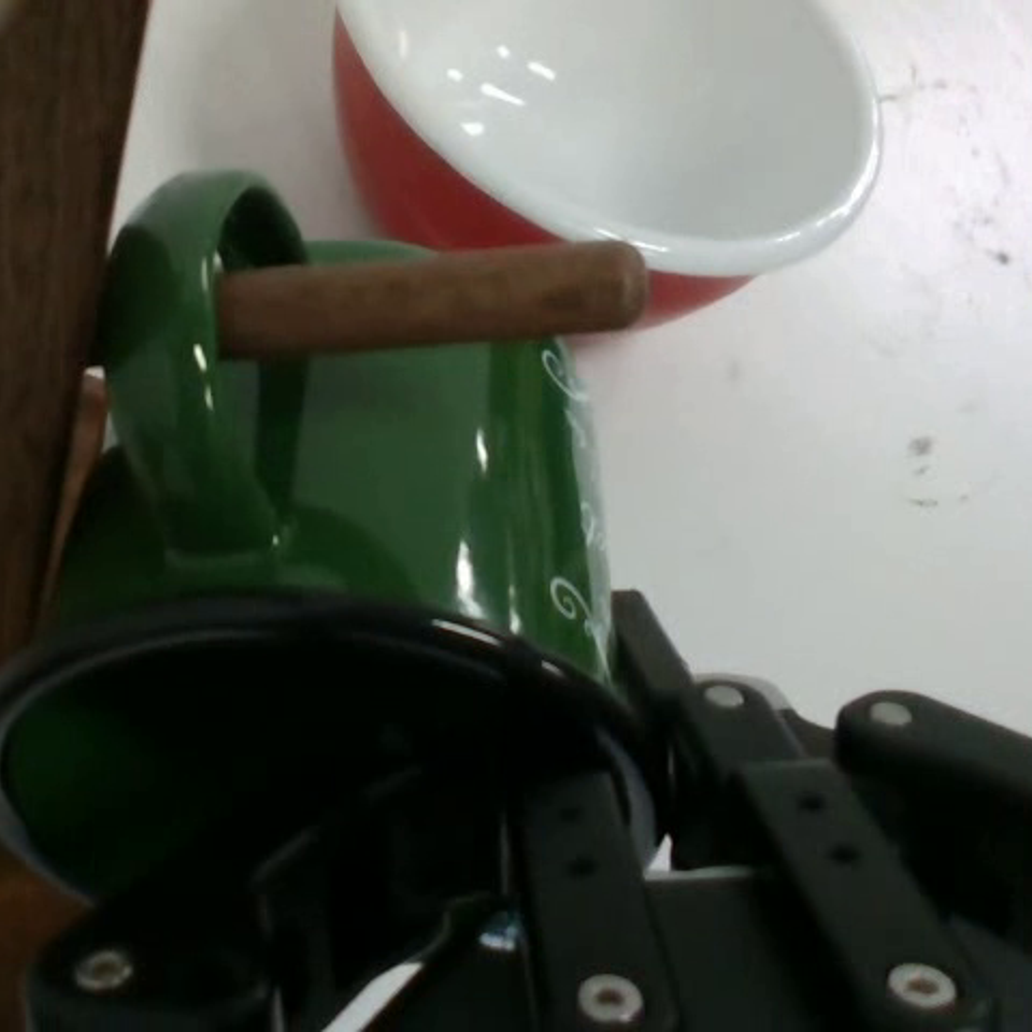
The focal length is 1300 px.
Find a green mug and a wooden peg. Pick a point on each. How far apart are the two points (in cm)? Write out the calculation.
Green mug: pixel (392, 495), depth ≈ 15.2 cm
Wooden peg: pixel (426, 299), depth ≈ 14.4 cm
Offset in the image plane ≈ 2.2 cm
Depth offset = 15.2 - 14.4 = 0.8 cm
Total distance = sqrt(offset in the image plane^2 + depth offset^2) = sqrt(2.2^2 + 0.8^2) = 2.3 cm
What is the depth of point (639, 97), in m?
0.38
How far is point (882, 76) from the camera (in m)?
0.47
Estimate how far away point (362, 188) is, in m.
0.33
